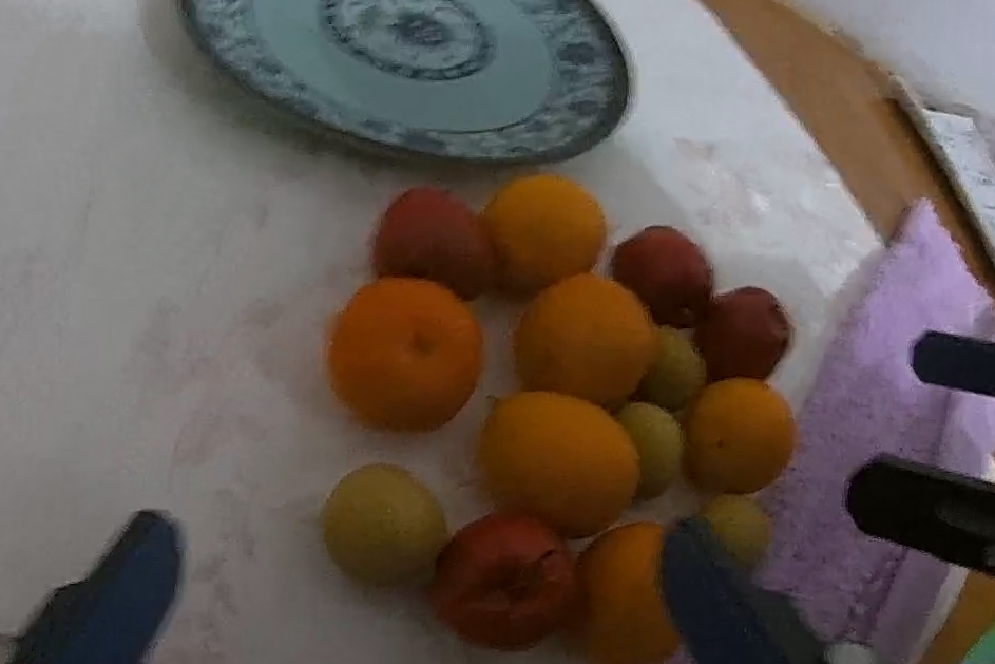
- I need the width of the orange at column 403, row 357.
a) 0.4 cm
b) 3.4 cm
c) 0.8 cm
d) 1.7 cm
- b) 3.4 cm
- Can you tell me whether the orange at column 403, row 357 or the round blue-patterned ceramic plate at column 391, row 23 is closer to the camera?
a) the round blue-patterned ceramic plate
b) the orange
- b) the orange
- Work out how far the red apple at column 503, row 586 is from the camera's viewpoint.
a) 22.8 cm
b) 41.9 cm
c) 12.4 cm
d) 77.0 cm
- c) 12.4 cm
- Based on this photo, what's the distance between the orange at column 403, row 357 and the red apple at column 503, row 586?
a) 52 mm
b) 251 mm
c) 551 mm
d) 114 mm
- a) 52 mm
